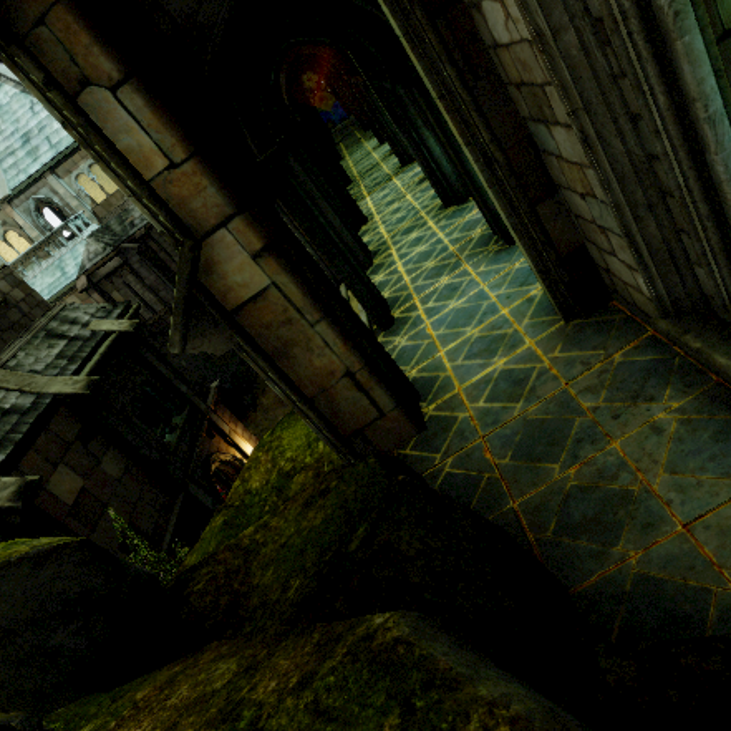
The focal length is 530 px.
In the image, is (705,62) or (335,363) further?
(335,363)

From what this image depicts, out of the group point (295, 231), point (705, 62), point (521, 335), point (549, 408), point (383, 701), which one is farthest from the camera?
point (295, 231)

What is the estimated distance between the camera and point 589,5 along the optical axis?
3.20 m

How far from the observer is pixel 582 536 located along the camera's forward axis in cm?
415

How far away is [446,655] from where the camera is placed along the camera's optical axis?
7.31 ft

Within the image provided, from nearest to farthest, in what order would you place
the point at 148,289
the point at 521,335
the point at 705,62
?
1. the point at 705,62
2. the point at 521,335
3. the point at 148,289

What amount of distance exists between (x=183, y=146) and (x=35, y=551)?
3.40m

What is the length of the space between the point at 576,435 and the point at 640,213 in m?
2.04

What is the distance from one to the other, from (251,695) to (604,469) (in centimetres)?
317

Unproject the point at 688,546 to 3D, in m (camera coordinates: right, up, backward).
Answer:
(2.21, -1.22, -3.63)

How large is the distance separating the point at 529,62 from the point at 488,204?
4076 millimetres

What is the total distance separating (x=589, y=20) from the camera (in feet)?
10.7

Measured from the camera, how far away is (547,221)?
5291 millimetres

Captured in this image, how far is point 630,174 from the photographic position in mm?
3909

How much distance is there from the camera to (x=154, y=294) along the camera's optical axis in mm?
31215

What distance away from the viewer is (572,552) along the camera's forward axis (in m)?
4.11

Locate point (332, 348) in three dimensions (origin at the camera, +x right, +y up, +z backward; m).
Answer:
(-0.33, 0.20, -5.59)

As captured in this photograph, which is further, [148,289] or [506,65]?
[148,289]

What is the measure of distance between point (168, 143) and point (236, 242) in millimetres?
1005

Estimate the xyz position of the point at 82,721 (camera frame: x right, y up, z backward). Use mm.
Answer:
(-1660, -2079, -3458)

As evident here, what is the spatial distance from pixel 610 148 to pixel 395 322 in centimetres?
517

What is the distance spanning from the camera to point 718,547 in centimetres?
350

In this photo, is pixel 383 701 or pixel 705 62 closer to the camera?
pixel 383 701
